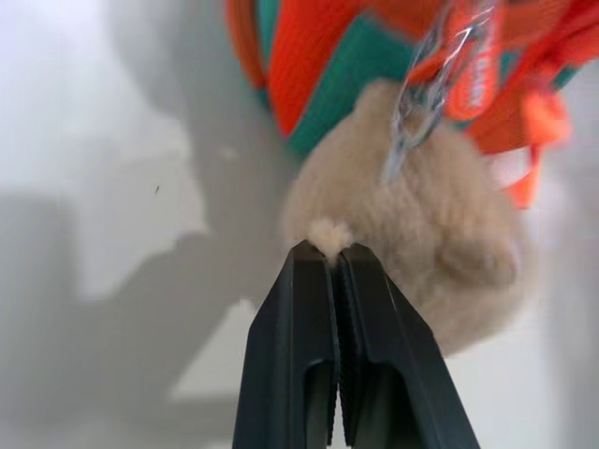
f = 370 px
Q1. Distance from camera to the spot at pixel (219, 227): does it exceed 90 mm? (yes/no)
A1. Yes.

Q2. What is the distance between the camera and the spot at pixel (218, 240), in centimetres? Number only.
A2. 14.9

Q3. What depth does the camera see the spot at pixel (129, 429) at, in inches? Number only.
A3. 4.7

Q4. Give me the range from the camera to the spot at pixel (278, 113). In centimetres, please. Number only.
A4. 14.3

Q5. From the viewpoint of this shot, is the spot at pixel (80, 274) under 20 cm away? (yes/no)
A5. Yes.

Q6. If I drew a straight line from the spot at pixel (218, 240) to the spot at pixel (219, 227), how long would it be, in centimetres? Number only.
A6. 0.6

